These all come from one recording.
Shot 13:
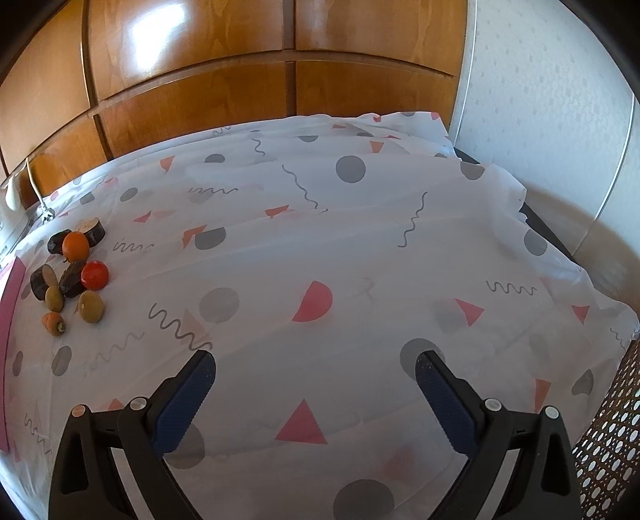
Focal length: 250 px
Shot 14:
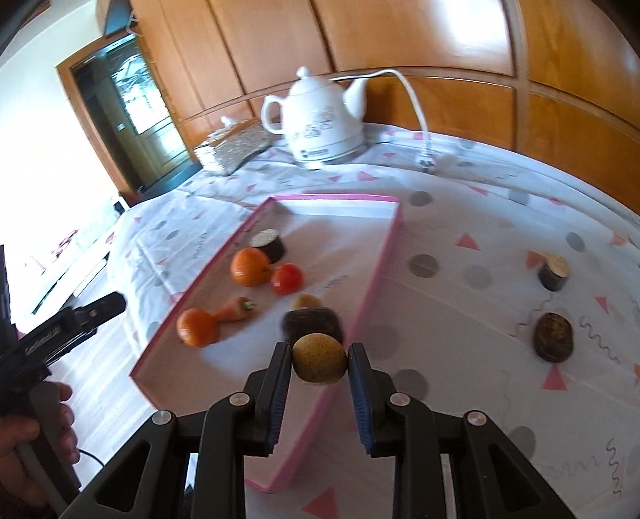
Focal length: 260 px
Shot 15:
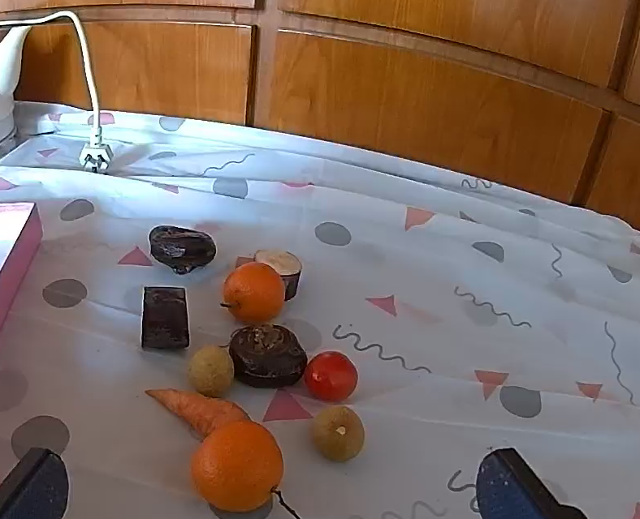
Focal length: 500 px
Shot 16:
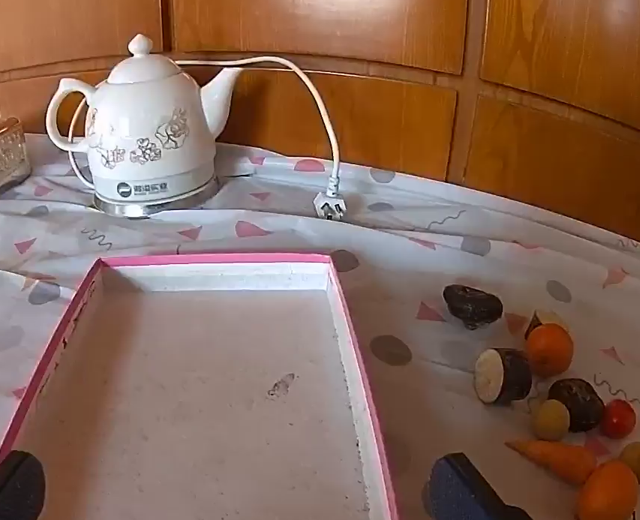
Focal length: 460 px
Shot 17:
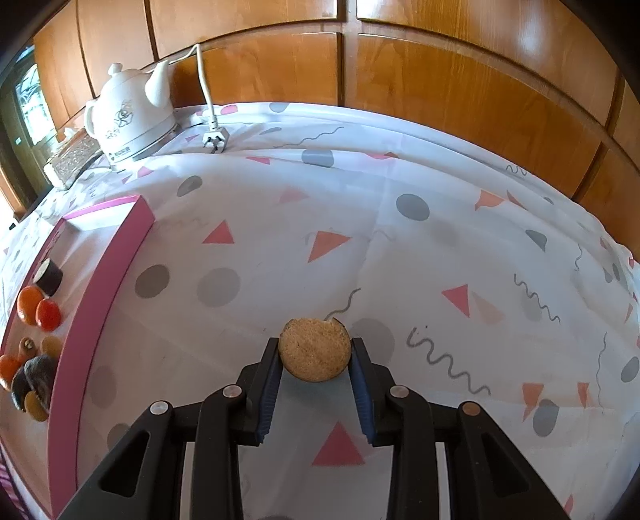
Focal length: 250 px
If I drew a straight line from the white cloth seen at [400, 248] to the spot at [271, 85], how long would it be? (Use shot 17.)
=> 318 millimeters
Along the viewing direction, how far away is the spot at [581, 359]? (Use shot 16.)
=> 343 millimeters
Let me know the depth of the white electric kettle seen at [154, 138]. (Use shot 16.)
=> 445 millimeters
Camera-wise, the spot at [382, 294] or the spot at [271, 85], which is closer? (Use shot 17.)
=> The spot at [382, 294]
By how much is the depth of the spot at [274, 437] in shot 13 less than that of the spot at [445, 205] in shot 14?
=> 188 millimeters
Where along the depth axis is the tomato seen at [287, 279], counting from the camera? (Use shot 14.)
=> 240 millimeters
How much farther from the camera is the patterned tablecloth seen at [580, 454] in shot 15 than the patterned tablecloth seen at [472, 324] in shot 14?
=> 76 millimeters
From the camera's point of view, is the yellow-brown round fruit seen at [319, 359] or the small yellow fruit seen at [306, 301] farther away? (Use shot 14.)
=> The small yellow fruit
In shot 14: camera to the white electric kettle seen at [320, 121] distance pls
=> 407 millimeters
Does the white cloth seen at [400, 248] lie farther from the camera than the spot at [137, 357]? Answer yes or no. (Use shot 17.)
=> Yes
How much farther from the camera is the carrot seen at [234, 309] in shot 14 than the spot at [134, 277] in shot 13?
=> 53 millimeters
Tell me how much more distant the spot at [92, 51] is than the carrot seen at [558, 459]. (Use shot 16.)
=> 342 millimeters
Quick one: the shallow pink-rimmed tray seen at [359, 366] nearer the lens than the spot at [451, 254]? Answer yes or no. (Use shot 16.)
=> Yes
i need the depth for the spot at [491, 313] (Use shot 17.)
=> 143 millimeters
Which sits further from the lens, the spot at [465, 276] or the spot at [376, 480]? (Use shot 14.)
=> The spot at [465, 276]
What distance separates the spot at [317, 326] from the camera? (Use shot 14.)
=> 182 millimeters
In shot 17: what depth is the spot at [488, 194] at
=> 169 millimeters
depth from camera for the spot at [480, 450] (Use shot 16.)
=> 250 millimeters
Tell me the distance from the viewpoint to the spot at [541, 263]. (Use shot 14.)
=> 204 millimeters
